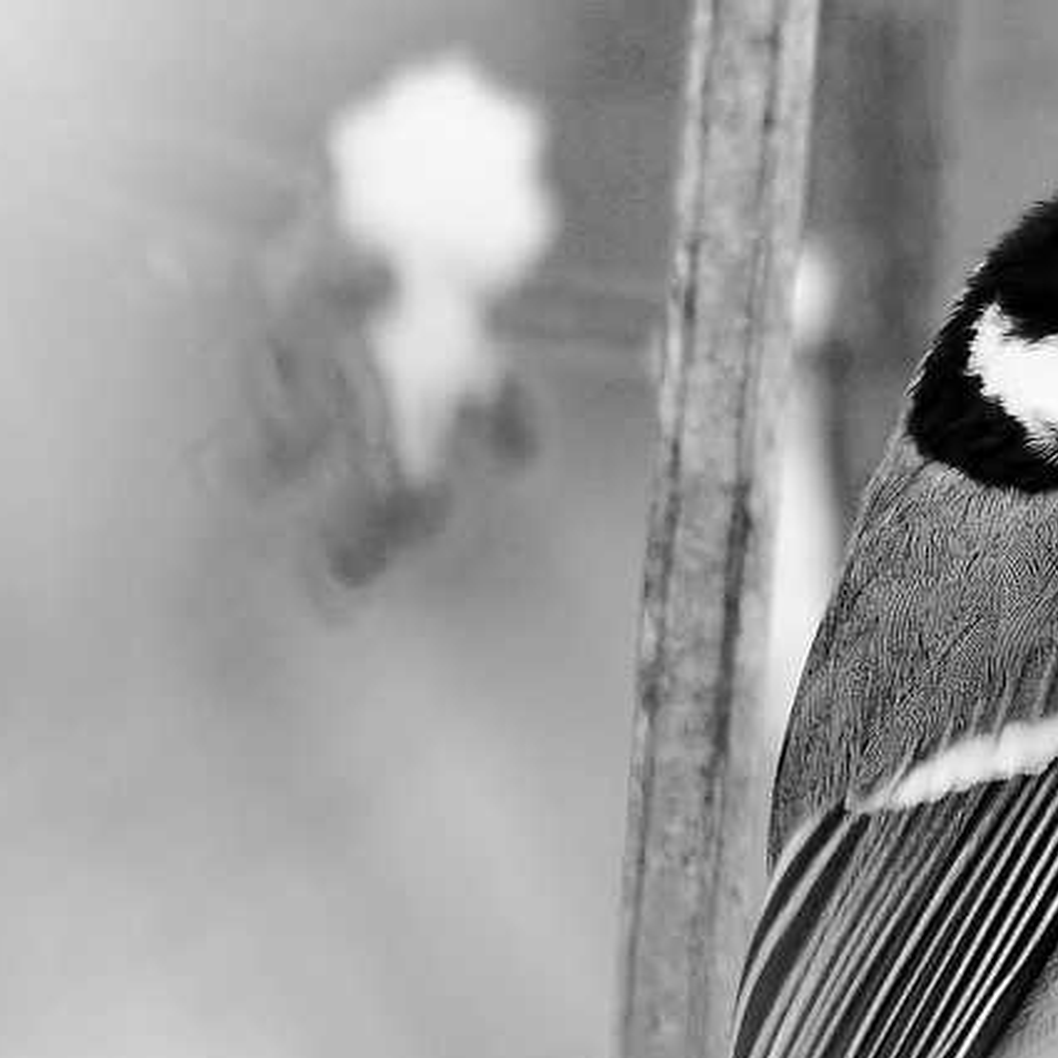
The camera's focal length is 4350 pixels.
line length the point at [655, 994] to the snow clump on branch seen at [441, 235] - 9.5 centimeters
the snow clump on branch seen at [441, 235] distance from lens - 40.1 centimeters
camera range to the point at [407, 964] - 53.9 centimeters
